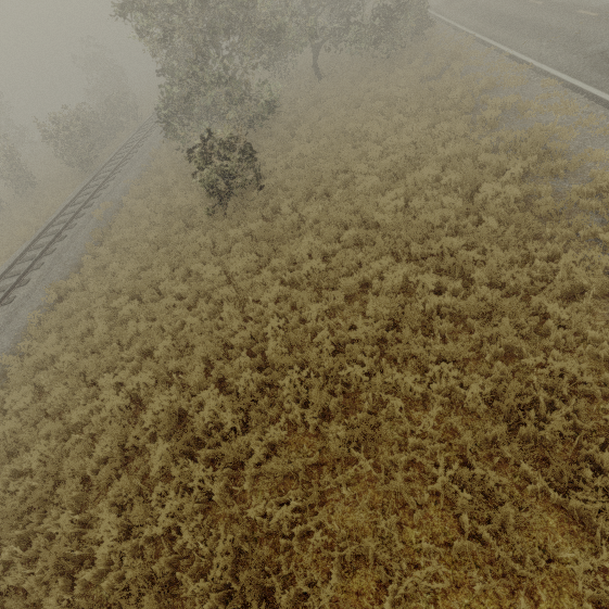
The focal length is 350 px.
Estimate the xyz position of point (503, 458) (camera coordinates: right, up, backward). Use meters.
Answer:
(3.05, -2.36, -5.60)

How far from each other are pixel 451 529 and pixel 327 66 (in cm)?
2609

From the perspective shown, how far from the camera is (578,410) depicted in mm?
5662

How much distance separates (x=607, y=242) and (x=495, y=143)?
5.41m

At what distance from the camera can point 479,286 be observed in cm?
771

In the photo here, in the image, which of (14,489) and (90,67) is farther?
(90,67)

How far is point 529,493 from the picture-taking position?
5.12 m

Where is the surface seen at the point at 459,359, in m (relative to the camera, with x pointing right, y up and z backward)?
(2.98, -1.05, -6.89)

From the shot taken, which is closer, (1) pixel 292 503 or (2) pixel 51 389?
(1) pixel 292 503

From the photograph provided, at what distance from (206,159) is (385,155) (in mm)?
6733

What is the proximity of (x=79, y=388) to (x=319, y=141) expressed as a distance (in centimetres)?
1287

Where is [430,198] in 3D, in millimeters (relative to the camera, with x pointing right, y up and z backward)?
(3745, 3206, -10455)

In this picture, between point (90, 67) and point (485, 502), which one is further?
point (90, 67)

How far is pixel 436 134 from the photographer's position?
1281 centimetres

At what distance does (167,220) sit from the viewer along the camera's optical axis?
15.1 m

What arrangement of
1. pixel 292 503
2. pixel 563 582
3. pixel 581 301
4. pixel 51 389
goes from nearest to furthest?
pixel 563 582, pixel 292 503, pixel 581 301, pixel 51 389

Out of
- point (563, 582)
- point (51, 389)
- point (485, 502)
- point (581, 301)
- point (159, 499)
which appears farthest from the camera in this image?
point (51, 389)

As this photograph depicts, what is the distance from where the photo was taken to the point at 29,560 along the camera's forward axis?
6578 mm

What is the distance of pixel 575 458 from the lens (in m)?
5.35

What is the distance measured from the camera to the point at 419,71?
1789 centimetres

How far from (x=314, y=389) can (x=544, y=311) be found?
4.57 m

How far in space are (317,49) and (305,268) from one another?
18845 millimetres

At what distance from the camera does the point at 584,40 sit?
1411cm
